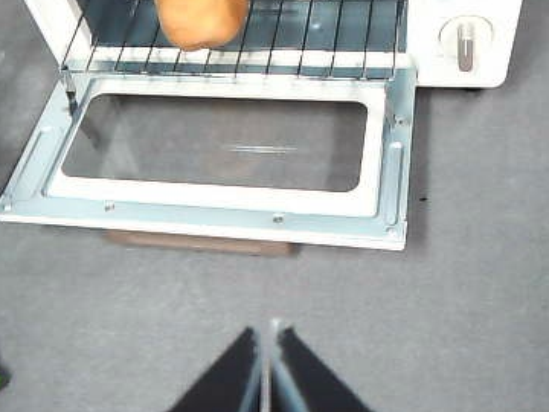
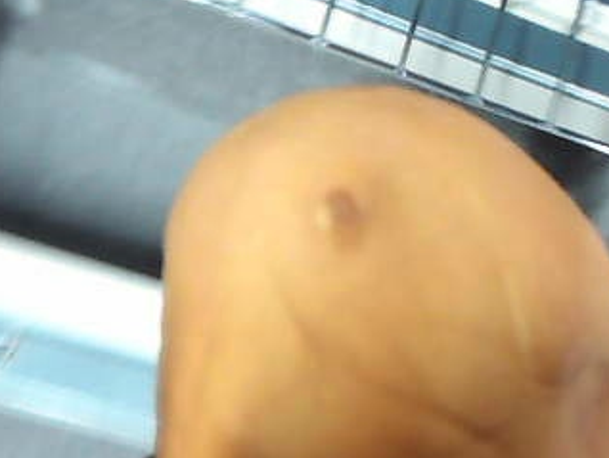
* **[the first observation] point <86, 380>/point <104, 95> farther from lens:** Point <104, 95>.
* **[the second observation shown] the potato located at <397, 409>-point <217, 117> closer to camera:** The potato located at <397, 409>.
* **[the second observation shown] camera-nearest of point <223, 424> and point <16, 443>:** Point <223, 424>.
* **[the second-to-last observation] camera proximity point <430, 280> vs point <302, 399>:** Point <302, 399>.
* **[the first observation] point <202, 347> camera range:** 0.46 meters.
